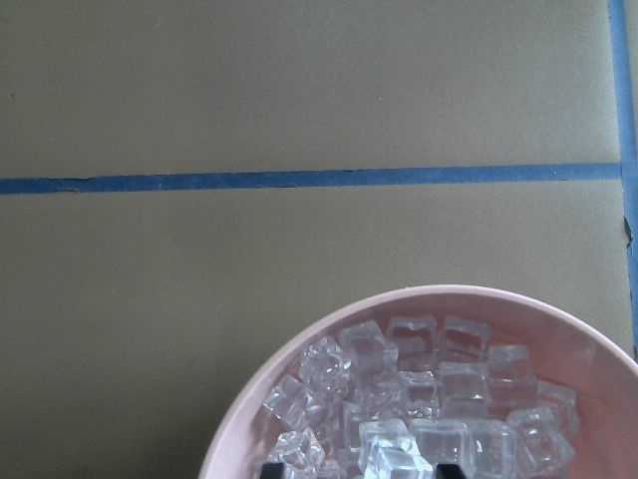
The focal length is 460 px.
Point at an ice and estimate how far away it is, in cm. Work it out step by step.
Pixel: (464, 336)
Edges: (442, 337), (488, 342)
Span in the image = √((488 - 442)² + (342 - 337)²) = 46 px
Real span ≈ 2.1 cm
Distance = focal length · real span / span in the image = 460 · 2.1 / 46 = 21.0 cm
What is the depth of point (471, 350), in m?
0.227
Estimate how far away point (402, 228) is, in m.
0.283
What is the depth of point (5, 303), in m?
0.281
